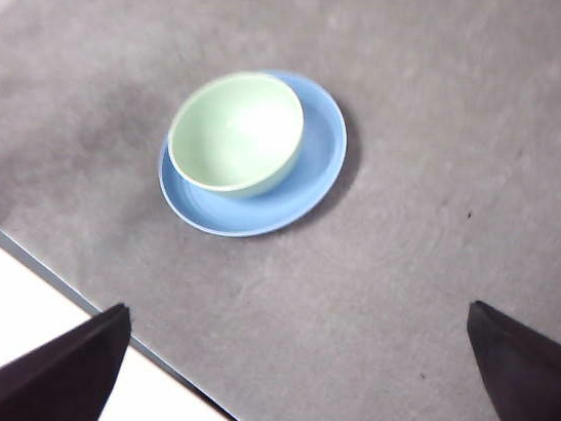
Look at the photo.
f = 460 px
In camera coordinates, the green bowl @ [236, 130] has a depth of 49.7 centimetres.
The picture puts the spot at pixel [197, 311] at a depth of 43.2 centimetres.
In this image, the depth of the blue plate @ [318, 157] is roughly 46.7 centimetres.
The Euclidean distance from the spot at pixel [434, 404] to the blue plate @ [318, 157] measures 24.5 centimetres.
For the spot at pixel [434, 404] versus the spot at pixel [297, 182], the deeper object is the spot at pixel [297, 182].
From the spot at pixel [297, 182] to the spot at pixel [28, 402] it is 38.5 centimetres.
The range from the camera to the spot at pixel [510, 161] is 42.7 centimetres.
